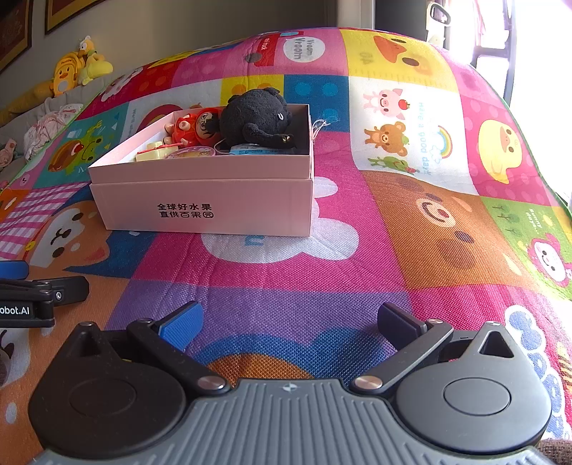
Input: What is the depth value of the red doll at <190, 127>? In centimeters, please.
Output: It's 29.9 cm away.
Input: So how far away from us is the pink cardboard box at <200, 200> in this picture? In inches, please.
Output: 7.5 in.
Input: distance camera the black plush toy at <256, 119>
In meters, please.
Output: Maybe 0.251 m.
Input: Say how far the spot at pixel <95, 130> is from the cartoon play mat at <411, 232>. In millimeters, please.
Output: Around 562 mm.
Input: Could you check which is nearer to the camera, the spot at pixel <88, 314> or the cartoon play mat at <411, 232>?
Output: Looks like the spot at pixel <88, 314>.
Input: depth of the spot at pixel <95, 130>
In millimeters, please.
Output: Roughly 390 mm.
